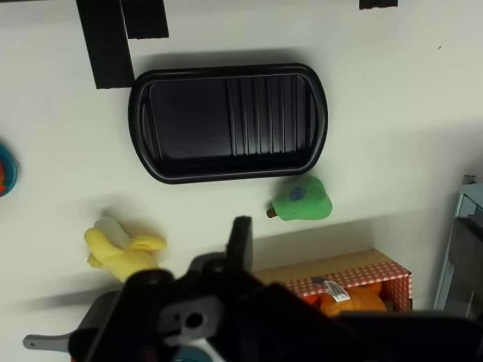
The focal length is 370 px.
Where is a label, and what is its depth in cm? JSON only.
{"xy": [334, 290], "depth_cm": 51.4}
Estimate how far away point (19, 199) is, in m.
0.521
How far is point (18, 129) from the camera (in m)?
0.481
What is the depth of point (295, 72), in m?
0.470
